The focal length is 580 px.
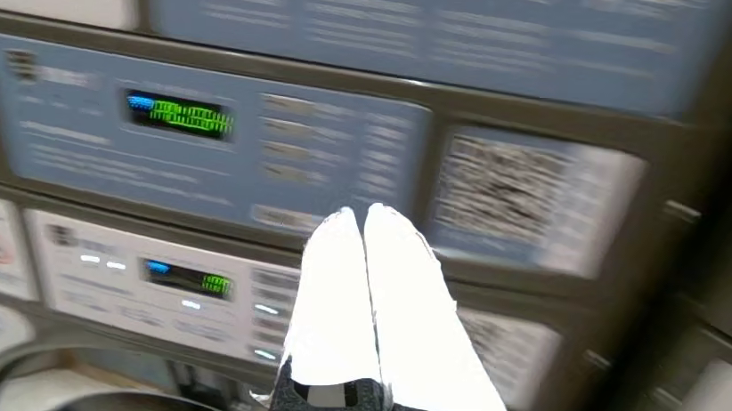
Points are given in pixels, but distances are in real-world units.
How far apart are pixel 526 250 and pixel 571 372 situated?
0.400ft

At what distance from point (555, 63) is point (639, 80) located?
0.139 feet

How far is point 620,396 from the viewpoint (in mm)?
448

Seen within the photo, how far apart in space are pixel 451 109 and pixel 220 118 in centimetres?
13.5

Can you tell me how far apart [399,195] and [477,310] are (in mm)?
105

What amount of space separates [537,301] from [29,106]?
0.360m

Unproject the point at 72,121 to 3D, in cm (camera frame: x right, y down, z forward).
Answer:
(-19.3, -5.6, 36.4)

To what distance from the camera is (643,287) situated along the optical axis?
0.389m

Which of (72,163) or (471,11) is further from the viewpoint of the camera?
(72,163)

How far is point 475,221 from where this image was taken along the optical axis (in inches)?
14.22

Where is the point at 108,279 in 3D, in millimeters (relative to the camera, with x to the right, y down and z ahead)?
(-205, 58, 436)

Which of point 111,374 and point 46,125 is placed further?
point 111,374

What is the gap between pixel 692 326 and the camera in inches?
15.35

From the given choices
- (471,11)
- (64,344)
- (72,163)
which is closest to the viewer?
(471,11)

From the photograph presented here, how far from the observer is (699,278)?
383 millimetres

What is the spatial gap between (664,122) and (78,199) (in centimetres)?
37.3

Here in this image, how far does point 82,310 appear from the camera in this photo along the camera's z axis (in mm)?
461

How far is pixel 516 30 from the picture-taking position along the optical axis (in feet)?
0.981

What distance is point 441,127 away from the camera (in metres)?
0.331

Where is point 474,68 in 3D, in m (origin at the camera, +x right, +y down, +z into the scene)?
(0.055, -0.071, 0.311)

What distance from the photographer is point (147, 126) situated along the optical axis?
356 mm

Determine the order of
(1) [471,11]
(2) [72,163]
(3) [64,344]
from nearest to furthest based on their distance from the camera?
(1) [471,11] → (2) [72,163] → (3) [64,344]

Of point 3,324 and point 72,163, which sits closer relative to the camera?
point 72,163
